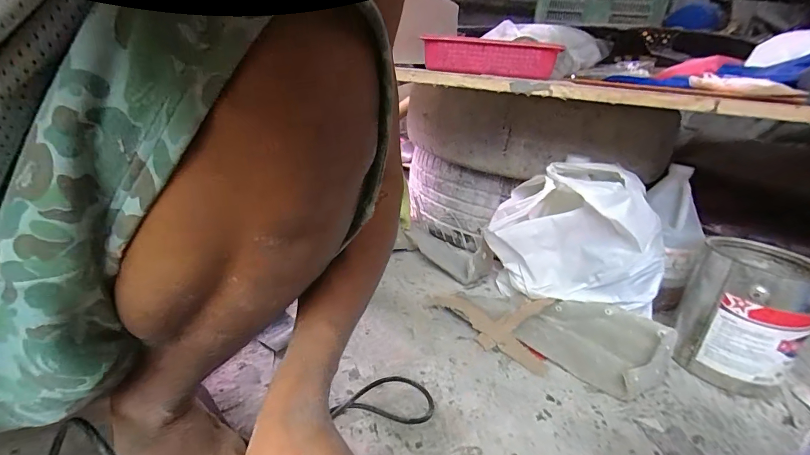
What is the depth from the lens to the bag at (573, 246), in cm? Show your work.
Edge pixels: (483, 236), (662, 236)
True size across the line of sight: about 32.7 cm
Apparent size = 662 - 483 = 179 px
Focal length: about 400 px
Depth = focal length * true size / apparent size = 400 * 32.7 / 179 = 73.1 cm
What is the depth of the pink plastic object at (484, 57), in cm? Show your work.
Edge pixels: (424, 50), (556, 60)
True size across the line of sight: about 21.9 cm
Apparent size = sqrt((556 - 424)^2 + (60 - 50)^2) = 132 px
Depth = focal length * true size / apparent size = 400 * 21.9 / 132 = 66.4 cm
